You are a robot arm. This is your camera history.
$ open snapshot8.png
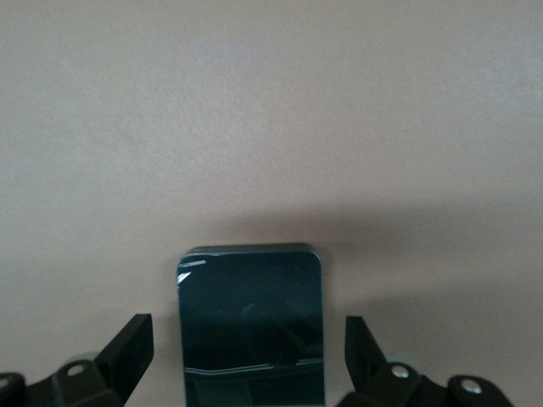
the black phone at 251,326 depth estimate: 166 mm
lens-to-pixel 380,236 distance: 175 mm
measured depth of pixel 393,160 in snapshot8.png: 173 mm
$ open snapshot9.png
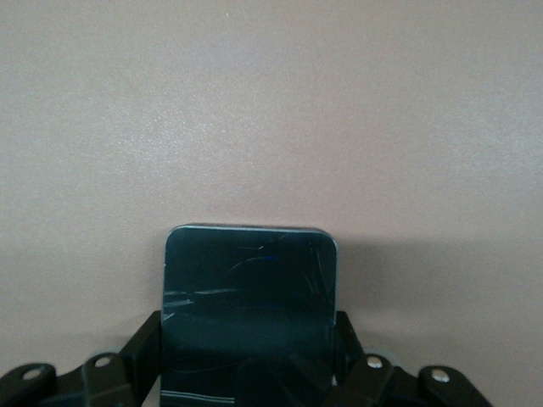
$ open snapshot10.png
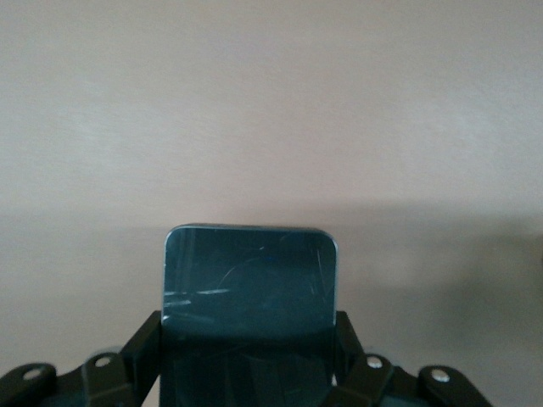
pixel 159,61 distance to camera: 201 mm
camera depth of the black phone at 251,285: 132 mm
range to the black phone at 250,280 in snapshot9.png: 133 mm
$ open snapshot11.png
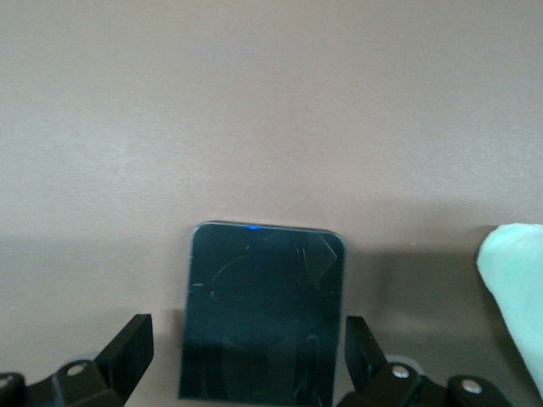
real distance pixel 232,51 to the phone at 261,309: 131 mm
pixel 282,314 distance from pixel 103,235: 97 mm
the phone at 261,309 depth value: 159 mm
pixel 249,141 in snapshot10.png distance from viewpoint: 206 mm
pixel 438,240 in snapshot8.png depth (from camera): 175 mm
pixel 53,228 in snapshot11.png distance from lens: 164 mm
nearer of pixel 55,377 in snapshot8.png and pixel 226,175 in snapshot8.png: pixel 55,377 in snapshot8.png
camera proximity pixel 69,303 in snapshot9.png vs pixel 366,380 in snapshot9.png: pixel 366,380 in snapshot9.png
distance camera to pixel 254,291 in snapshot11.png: 159 mm
